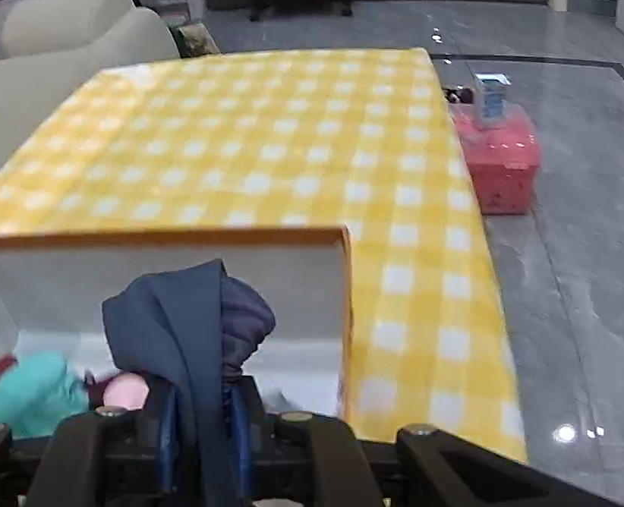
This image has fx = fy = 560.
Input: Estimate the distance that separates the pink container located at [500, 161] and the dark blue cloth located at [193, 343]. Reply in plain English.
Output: Approximately 107.1 cm.
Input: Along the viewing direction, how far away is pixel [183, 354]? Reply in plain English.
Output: It's 12.7 cm away.
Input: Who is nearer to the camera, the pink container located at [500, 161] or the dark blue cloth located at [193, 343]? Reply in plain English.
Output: the dark blue cloth
